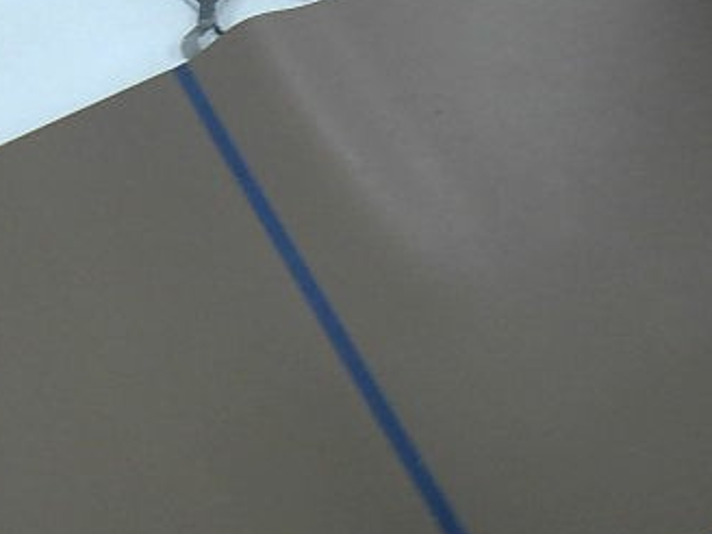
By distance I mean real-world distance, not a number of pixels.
The point at x=72, y=335 and the point at x=140, y=496: distance?
4.1 in
The point at x=140, y=496 is how far from the camera?
19.6 in
In this picture, how far from the camera is the point at x=448, y=469?
19.3 in
From the camera's viewpoint, is the point at x=539, y=51 closer in than the point at x=700, y=485? Yes or no?
No
Please tell me the depth of the point at x=602, y=411 as seen from the camera.
19.6 in
How far is the point at x=535, y=526 from where the picture was taken?
18.6 in
How far apart, point to point, are the point at x=602, y=411 and the point at x=700, y=485?
2.3 in
